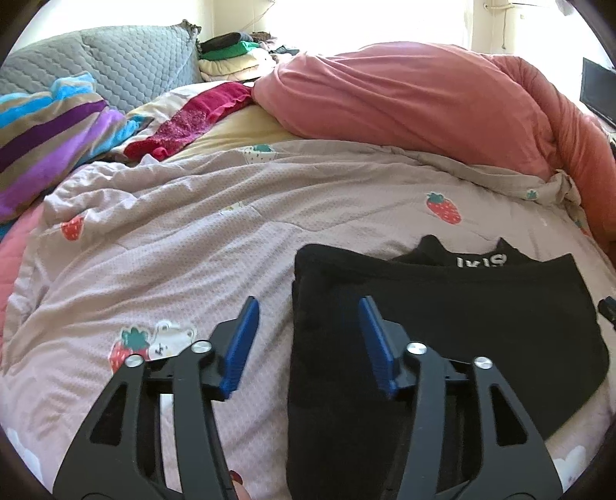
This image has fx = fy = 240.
the depth at the seemingly folded black garment at [443, 327]? Tell me briefly.
Answer: Maybe 173 millimetres.
the depth at pixel [441, 265]? Tell me briefly.
Answer: Maybe 221 millimetres.
the depth at pixel [326, 343]? Tell me briefly.
Answer: Maybe 156 millimetres.
the depth at pixel [453, 377]? Tell me briefly.
Answer: Maybe 62 millimetres.
the depth at pixel [170, 285]? Tell me briefly.
Answer: Maybe 212 millimetres.
